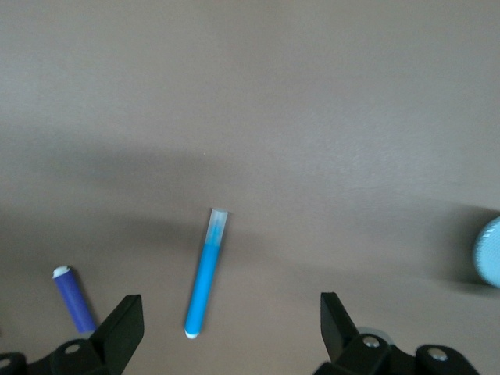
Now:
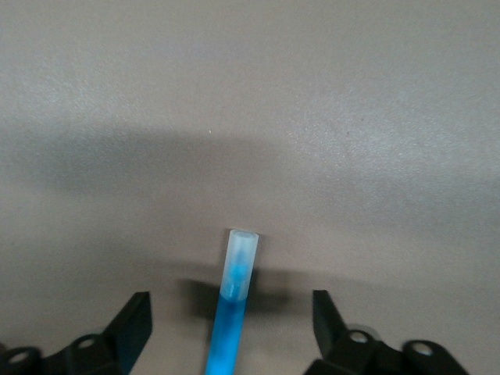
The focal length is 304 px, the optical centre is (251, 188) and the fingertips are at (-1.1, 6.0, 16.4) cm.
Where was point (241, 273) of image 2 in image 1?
[217, 232]
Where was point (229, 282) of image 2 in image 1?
[210, 236]
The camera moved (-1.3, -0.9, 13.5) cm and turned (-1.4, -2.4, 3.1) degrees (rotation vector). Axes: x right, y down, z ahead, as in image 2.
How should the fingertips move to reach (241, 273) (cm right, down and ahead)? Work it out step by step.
Same point in image 1: (217, 232)
Lens distortion: small
Without the rotation = (217, 232) rotated by (1.4, 2.4, -3.1) degrees = (232, 226)
Shift in y = 226 - 273 = -47 px
Pixels from centre = 226 - 188 = 38 px
Depth = (focal length * move down - pixels from centre * move ahead) / shift = (304 * (-0.9) - 38 * 13.5) / (-47) = (-273.6 - 513) / (-47) = -786.6 / (-47) = 16.7 cm
Right of the camera = (x - centre x) * depth / focal length = (241 - 251) * 16.7 / 304 = -0.5 cm
Down from the camera = (y - centre y) * depth / focal length = (273 - 188) * 16.7 / 304 = 4.7 cm
Offset = (right, down, depth) - fingertips = (-0.5, 4.7, 16.7) - (-1.1, 6.0, 16.4) = (0.6, -1.3, 0.3) cm
Between the fingers? maybe
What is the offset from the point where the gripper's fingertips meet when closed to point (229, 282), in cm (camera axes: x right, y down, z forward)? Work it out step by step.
Same point in image 1: (210, 236)
Lens distortion: small
Without the rotation = (210, 236) rotated by (1.4, 2.4, -3.1) degrees = (225, 230)
Shift in y = 230 - 282 = -52 px
Pixels from centre = 230 - 188 = 42 px
Depth = (focal length * move down - pixels from centre * move ahead) / shift = (304 * (-0.9) - 42 * 13.5) / (-52) = (-273.6 - 567) / (-52) = -840.6 / (-52) = 16.2 cm
Right of the camera = (x - centre x) * depth / focal length = (229 - 251) * 16.2 / 304 = -1.2 cm
Down from the camera = (y - centre y) * depth / focal length = (282 - 188) * 16.2 / 304 = 5.0 cm
Offset = (right, down, depth) - fingertips = (-1.2, 5.0, 16.2) - (-1.1, 6.0, 16.4) = (-0.1, -1.0, -0.2) cm
Between the fingers? yes
